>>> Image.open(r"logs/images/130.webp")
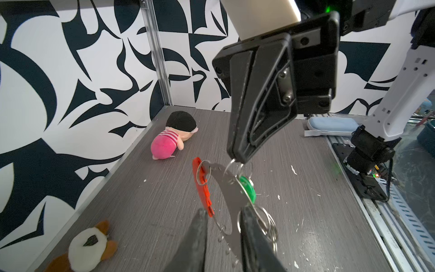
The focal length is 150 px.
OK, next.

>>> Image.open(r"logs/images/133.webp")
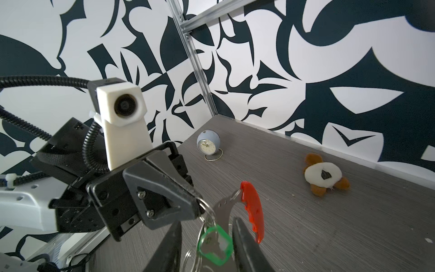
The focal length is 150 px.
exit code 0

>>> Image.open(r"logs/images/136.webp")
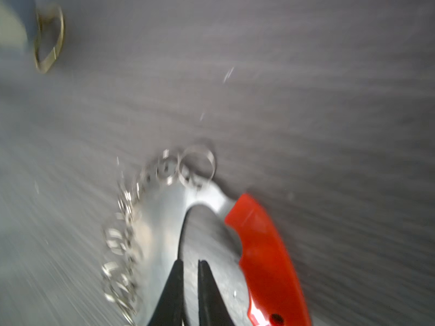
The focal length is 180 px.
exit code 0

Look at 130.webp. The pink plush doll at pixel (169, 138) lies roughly 43.4 cm from the fingertips.
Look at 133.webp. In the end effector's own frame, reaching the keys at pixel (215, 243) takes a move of 0.7 cm right, 2.6 cm down and 0.4 cm forward.
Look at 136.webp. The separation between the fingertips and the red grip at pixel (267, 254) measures 4.0 cm.
